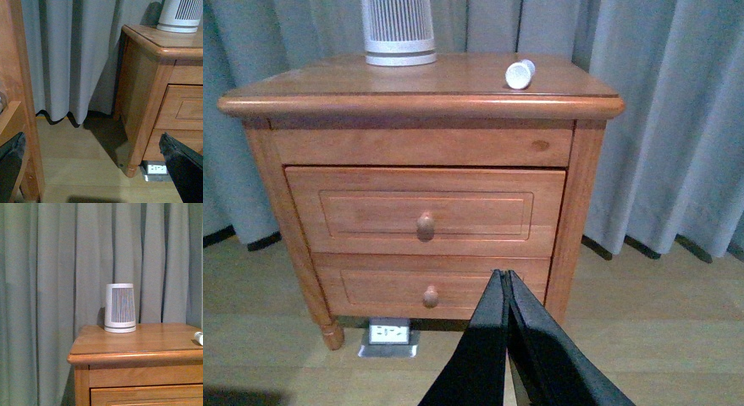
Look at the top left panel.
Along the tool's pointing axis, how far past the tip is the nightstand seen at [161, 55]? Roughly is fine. 31 centimetres.
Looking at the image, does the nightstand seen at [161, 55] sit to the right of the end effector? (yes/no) Yes.
